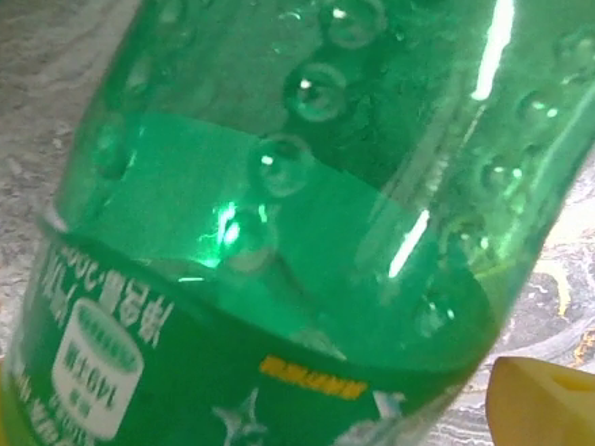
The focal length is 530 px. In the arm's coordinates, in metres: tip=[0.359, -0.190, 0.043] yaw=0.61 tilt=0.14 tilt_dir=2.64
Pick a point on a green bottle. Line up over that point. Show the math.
Green bottle: at (376, 64)
Where the gripper would land: (272, 312)
Gap right in the picture ~ 0.018 m
Gap up in the picture ~ 0.055 m
Picture right, in the arm's axes = (cos(yaw), sin(yaw)) = (cos(0.61), sin(0.61)) = (0.820, 0.573)
Picture up, in the arm's axes = (-sin(yaw), cos(yaw)) = (-0.573, 0.820)
Move = gap right * picture right + gap up * picture up = 0.018 * (0.820, 0.573) + 0.055 * (-0.573, 0.820) = (-0.017, 0.055) m
Goal = tip + move = (0.359, -0.190) + (-0.017, 0.055) = (0.342, -0.135) m
Length of the move = sqrt((-0.017)**2 + 0.055**2) = 0.058 m
Lined up before moving (within 0.02 m)? 0.058 >= 0.02, so no
